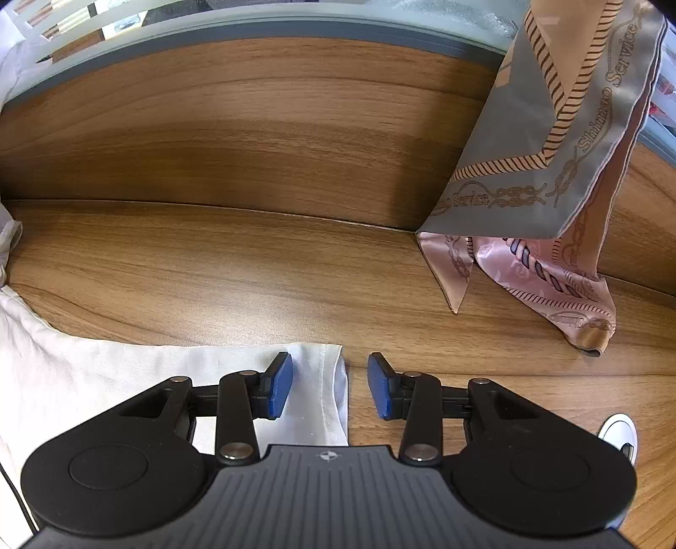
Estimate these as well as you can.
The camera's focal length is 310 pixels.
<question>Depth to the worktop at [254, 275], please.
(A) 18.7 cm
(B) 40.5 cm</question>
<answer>A</answer>
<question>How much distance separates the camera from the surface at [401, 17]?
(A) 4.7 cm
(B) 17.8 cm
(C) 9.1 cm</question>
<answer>C</answer>
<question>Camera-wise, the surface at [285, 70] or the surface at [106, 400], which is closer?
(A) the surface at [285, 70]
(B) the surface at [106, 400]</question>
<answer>A</answer>
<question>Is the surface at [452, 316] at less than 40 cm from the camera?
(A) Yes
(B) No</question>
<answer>A</answer>
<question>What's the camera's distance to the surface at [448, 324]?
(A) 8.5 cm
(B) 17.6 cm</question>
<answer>B</answer>
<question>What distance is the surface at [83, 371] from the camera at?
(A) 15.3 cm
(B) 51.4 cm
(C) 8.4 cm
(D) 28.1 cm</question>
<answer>A</answer>
